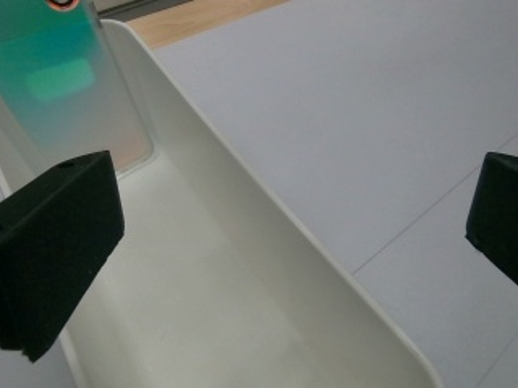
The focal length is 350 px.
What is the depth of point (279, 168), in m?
0.284
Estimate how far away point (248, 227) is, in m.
0.197
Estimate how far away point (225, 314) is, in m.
0.213
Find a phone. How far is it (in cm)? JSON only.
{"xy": [33, 44], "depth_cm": 20.3}
